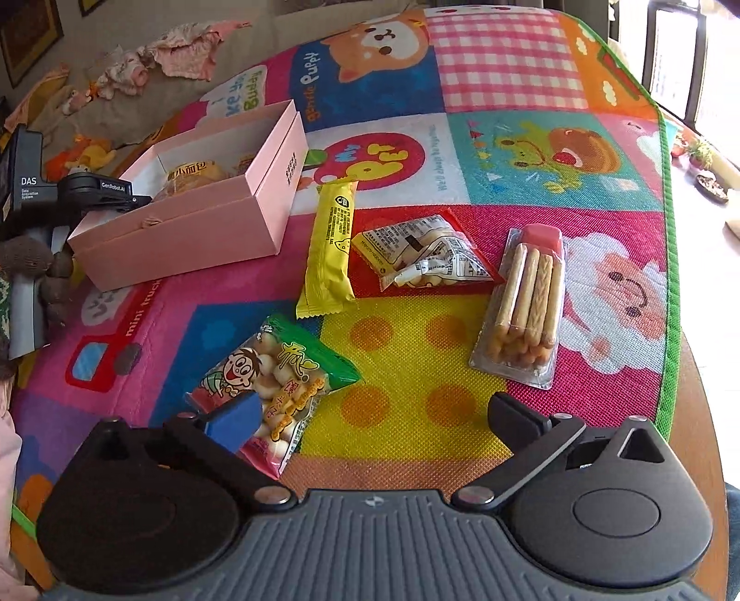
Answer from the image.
### Give a pixel on the mat, and its distance along the optical axis in inches. Not visible? Then just say none.
407,416, 6.2 inches

### From where this photo was taken, how far away is point 169,251? I need it in inches. Leave out the unit.
9.2

### how far is it point 409,73 to point 206,313
I need it in inches. Leave out the unit.
14.7

